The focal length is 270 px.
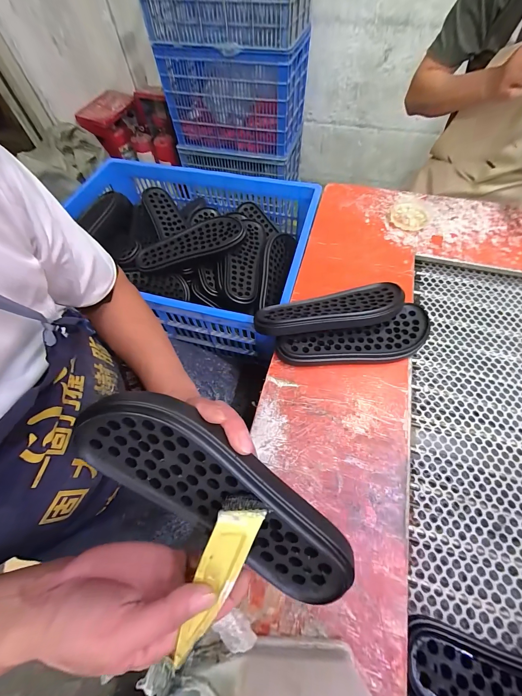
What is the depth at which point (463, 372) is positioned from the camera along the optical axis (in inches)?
20.05

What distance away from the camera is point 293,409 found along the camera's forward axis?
17.13 inches

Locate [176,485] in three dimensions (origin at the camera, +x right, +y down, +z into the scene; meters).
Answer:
(-0.078, 0.127, 0.250)

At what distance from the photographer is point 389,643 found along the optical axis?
11.87 inches

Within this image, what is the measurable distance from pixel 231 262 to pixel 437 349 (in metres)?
0.489

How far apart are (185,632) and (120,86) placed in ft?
9.578

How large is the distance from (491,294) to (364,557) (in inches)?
23.19

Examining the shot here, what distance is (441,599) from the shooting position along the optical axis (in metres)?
0.351

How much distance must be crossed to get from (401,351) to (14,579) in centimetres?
53.6

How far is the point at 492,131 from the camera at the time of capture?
2.416 feet

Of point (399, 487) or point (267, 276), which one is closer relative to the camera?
point (399, 487)

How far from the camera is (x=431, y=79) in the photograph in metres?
0.708

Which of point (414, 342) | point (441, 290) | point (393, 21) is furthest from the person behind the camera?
point (393, 21)

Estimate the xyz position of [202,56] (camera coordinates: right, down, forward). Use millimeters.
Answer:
(-297, -1477, 1366)

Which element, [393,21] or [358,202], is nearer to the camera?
[358,202]

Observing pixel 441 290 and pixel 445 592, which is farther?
pixel 441 290

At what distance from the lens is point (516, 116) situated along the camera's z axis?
0.690 m

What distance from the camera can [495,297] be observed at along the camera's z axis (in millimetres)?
585

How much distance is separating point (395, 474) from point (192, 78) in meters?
2.045

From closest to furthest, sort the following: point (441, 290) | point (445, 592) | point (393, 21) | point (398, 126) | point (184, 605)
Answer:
point (184, 605), point (445, 592), point (441, 290), point (393, 21), point (398, 126)

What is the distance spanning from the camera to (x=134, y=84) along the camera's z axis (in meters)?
1.923

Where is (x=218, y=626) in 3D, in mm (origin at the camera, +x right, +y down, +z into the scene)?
(-43, 281, 272)

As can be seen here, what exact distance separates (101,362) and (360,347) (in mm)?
398
